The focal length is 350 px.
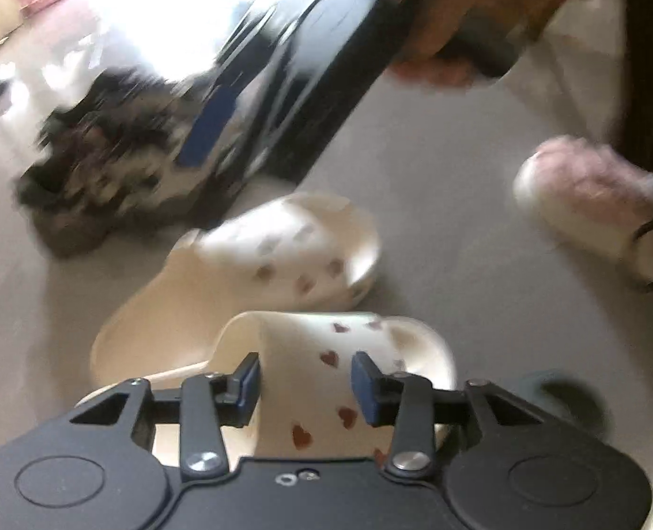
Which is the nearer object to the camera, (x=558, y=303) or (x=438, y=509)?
(x=438, y=509)

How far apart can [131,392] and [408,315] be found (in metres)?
0.21

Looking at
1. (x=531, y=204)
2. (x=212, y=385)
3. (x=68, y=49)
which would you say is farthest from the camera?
(x=68, y=49)

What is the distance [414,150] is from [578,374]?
266 millimetres

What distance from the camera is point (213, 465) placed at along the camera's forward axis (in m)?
0.06

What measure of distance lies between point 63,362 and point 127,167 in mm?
182

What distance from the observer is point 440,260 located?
282 millimetres

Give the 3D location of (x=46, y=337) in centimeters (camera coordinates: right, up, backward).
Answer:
(-26.1, -6.6, -24.8)

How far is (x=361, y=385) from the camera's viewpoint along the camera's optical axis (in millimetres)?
119

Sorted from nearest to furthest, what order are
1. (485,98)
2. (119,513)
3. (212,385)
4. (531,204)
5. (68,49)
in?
(119,513), (212,385), (531,204), (485,98), (68,49)

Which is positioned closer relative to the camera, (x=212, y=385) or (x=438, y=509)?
(x=438, y=509)

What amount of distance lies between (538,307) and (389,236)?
0.474 ft

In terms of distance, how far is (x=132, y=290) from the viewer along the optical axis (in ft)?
0.88

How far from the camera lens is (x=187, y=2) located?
633mm

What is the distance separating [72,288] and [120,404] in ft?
0.88

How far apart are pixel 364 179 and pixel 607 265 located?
272mm

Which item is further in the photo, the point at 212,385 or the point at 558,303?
the point at 558,303

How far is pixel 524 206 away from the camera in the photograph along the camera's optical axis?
0.31m

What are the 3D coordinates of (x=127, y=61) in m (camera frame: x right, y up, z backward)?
(-0.357, 0.379, -0.487)

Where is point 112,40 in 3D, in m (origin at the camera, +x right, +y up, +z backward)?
(-0.472, 0.515, -0.561)

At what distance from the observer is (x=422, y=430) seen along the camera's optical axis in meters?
0.07

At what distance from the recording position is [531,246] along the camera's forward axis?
0.29 metres

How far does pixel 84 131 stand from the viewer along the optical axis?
24.4 cm
